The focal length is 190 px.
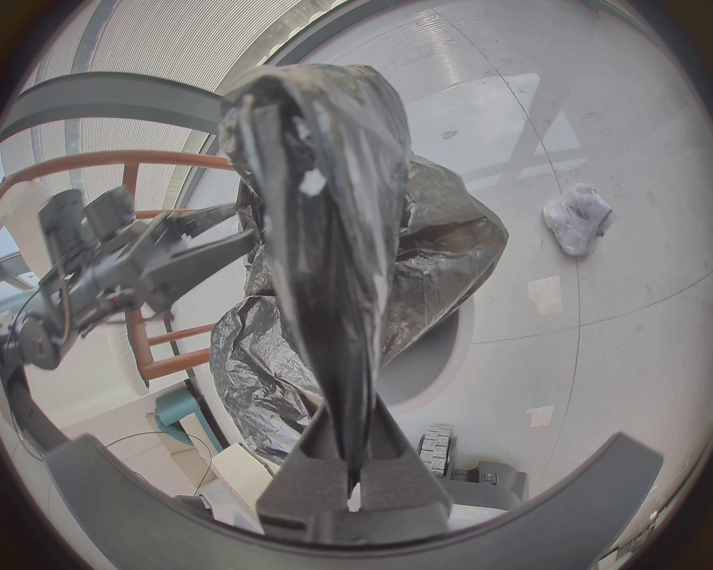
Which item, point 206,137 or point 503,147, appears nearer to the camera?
point 503,147

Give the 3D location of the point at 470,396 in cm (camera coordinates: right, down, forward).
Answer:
(24.2, 23.4, 33.6)

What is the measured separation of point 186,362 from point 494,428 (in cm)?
63.9

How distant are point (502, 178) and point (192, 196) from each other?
149.0 centimetres

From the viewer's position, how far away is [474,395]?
0.333 m

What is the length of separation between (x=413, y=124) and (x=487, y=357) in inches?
19.02

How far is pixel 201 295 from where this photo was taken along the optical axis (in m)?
0.953

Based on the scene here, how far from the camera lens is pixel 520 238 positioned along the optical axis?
0.866 ft

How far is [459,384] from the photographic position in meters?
0.346

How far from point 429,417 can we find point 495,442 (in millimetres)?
179

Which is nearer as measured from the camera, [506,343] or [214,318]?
[506,343]

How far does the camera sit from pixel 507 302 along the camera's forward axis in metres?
0.290

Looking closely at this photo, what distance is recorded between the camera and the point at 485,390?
0.321 meters

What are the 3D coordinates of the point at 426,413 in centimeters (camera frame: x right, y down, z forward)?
(16.7, 29.9, 38.9)

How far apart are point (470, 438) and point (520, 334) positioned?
281 millimetres

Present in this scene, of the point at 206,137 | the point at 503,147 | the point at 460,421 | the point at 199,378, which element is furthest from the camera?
the point at 199,378

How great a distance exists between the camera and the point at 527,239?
0.258 metres

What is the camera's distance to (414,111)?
302 mm

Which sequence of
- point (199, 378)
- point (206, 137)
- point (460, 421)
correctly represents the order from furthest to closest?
1. point (199, 378)
2. point (206, 137)
3. point (460, 421)

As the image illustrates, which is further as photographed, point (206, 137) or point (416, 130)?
point (206, 137)

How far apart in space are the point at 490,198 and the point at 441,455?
48.5 centimetres

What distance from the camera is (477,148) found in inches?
10.52

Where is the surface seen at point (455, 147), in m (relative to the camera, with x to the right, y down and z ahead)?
(0.185, -0.257, 0.285)
